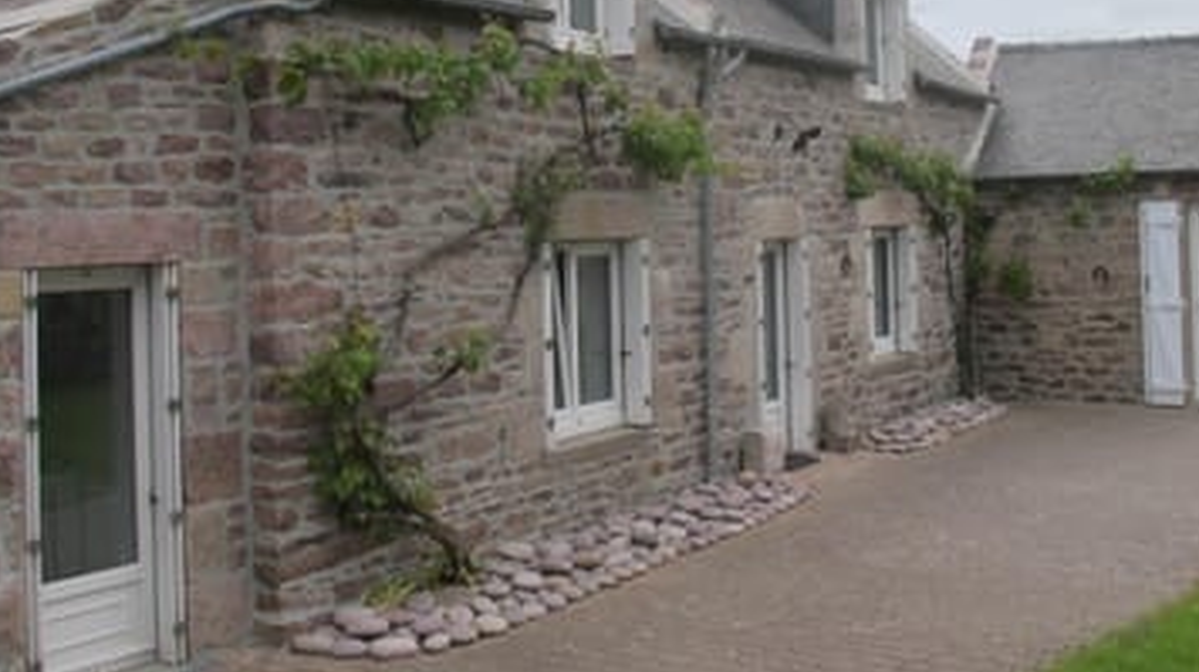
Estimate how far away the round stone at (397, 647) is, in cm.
758.8
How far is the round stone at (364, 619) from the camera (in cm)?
778.1
